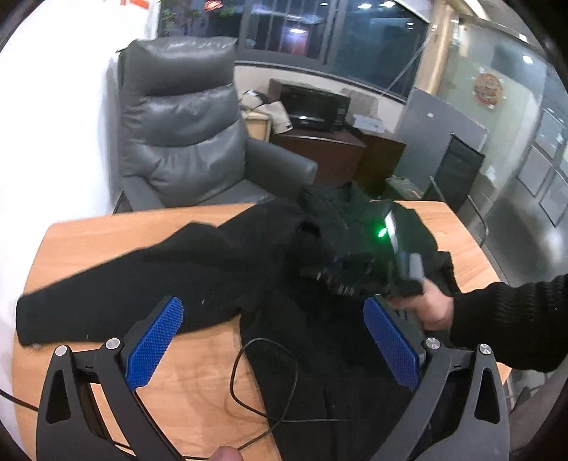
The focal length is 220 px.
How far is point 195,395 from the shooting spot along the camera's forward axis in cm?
22.8

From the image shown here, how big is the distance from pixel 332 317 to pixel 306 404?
0.15 m

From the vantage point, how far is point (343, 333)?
31.1 centimetres

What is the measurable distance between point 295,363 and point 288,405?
0.06 metres

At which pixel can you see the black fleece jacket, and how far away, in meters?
(185, 280), 0.337 meters

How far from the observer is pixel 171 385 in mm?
230

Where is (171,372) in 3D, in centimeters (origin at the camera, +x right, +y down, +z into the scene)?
(-14.7, 19.4, 24.4)

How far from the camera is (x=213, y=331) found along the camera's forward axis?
0.988 ft

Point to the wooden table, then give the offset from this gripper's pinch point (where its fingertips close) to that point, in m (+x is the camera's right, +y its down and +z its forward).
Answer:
(107, 241), offset (-0.365, -0.022, 0.245)

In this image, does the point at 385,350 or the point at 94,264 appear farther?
the point at 94,264

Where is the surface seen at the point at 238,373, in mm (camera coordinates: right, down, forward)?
(-52, 193, 261)

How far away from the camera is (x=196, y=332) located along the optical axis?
0.29m

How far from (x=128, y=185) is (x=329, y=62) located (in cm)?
167.2

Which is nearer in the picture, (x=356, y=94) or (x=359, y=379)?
(x=359, y=379)

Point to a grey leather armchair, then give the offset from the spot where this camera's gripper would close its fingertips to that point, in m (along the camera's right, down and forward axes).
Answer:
[185,135], offset (-0.373, -0.450, 0.658)

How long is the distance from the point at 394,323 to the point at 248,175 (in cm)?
108.3

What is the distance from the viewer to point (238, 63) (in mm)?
1191

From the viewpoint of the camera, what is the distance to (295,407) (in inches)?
8.85

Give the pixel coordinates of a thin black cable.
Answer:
(263, 381)

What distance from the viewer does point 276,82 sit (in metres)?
1.17

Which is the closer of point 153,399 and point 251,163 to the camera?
point 153,399
